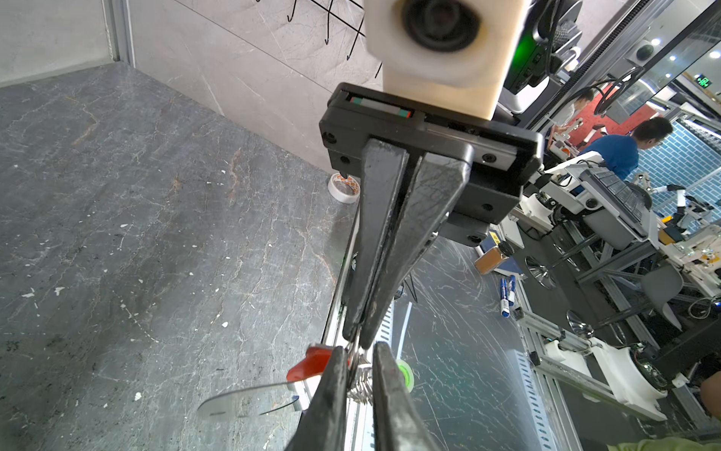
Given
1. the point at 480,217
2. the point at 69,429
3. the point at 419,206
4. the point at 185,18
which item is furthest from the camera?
the point at 185,18

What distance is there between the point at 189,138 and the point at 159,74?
0.980 ft

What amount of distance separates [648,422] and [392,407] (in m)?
1.068

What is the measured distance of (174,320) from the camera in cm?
36.9

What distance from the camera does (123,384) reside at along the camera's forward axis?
1.018ft

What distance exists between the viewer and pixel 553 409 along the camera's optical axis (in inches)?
22.68

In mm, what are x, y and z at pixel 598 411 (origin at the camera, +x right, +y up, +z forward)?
(607, -443, 667)

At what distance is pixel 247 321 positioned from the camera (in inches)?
16.15

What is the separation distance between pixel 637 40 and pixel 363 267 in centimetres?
74.2

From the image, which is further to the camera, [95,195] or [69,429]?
[95,195]

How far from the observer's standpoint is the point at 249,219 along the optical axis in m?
0.525

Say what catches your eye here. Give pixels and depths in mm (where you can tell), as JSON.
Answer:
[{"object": "tape roll", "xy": [343, 189], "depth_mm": 703}, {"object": "red tag", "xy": [310, 362]}, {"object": "silver chain", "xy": [360, 386]}]

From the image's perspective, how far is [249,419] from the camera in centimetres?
34.3

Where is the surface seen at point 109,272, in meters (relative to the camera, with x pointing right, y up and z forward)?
(-0.359, -0.063, 0.367)

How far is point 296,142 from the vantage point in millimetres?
767

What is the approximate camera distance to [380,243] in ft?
0.348

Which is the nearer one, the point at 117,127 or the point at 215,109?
the point at 117,127

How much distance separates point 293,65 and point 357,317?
69.7 cm
